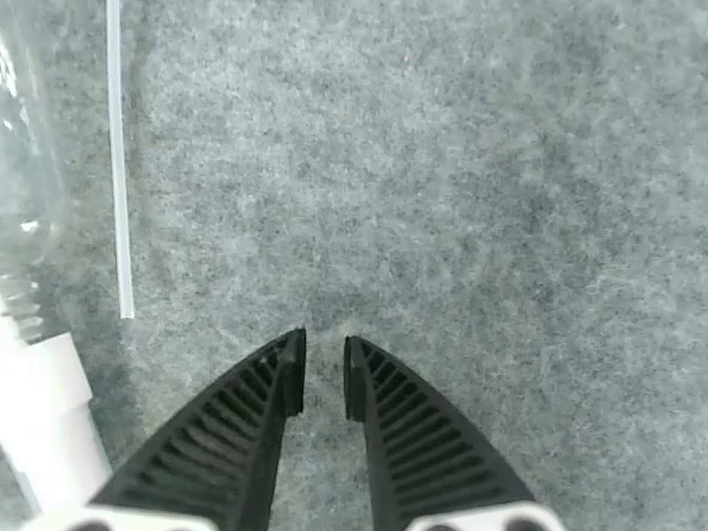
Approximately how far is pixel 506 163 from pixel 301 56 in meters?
0.066

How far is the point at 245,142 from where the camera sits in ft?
0.494

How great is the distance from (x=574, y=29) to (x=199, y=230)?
121mm

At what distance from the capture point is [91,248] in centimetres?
14.8

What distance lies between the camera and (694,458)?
146 mm

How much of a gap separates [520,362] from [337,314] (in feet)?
0.171

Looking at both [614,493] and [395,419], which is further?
[614,493]

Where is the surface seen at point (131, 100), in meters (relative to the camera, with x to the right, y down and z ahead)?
(-0.062, -0.046, 0.152)

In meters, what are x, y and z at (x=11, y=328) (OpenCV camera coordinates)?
(-0.089, 0.016, 0.141)

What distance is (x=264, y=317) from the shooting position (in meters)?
0.147

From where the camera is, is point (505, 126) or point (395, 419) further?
point (505, 126)

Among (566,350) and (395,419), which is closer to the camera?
(395,419)

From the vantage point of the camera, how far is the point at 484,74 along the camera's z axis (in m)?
0.152

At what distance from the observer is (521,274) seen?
14.9 cm

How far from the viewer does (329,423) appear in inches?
5.71

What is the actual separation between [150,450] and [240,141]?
0.089 metres

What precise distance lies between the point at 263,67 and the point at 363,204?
49 mm

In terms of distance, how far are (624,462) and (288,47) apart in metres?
0.148

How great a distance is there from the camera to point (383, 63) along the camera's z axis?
153mm

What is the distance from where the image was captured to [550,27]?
15.5 cm

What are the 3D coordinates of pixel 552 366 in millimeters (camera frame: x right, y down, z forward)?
(55, 28, 147)
